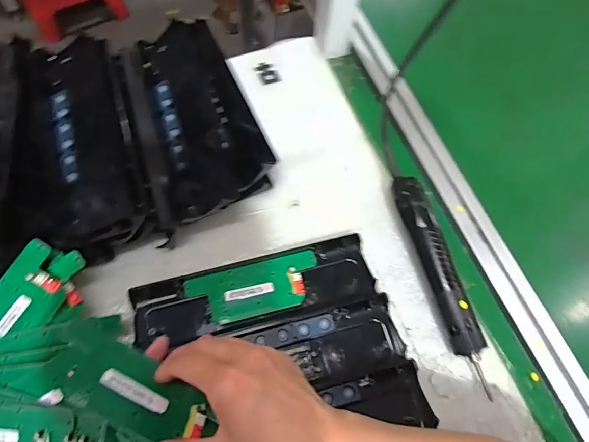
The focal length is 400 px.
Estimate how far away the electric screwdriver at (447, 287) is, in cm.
42.9
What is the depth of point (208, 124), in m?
0.444
